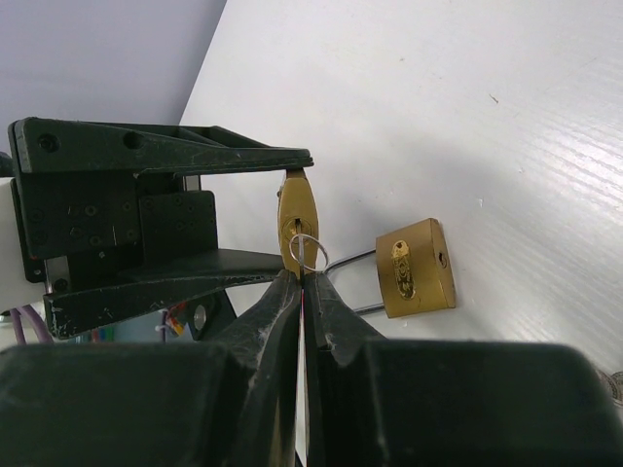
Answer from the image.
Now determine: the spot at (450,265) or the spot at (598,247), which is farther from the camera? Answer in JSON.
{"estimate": "spot at (450,265)"}
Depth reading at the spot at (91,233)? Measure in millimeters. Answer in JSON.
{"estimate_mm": 166}
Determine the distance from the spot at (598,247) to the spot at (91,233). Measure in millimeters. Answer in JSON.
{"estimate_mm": 234}
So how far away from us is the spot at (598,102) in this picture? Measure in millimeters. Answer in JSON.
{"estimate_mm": 189}
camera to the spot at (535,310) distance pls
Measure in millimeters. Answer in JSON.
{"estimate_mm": 196}
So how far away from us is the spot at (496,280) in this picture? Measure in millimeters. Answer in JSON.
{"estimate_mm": 214}
